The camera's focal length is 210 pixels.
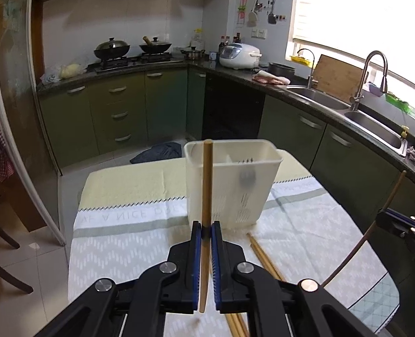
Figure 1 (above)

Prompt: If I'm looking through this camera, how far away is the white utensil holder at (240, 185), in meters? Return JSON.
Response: {"estimate_m": 0.307}

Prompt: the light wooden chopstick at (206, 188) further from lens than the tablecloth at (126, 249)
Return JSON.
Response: {"estimate": false}

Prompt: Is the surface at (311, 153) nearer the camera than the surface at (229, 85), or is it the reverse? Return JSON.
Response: {"estimate": "surface at (311, 153)"}

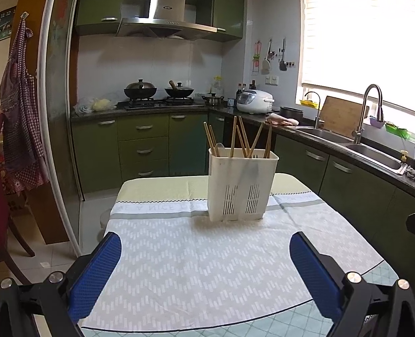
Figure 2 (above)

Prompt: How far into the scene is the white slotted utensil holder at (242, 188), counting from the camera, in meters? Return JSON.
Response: {"estimate_m": 0.431}

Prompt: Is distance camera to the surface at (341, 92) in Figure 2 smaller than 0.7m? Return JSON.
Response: {"estimate": false}

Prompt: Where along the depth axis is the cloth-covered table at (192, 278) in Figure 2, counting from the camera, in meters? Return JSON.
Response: {"estimate_m": 0.308}

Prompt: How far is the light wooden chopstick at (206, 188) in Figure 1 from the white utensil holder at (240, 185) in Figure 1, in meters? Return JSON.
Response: {"estimate_m": 0.197}

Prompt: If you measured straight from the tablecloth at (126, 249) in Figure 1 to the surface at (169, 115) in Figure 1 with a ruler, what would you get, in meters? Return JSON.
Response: {"estimate_m": 1.663}

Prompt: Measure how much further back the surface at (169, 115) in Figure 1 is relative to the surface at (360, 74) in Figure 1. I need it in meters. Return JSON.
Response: {"estimate_m": 0.878}

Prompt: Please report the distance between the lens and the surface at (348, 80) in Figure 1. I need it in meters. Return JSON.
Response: {"estimate_m": 1.042}

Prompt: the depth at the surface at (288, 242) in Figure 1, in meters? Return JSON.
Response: {"estimate_m": 0.356}

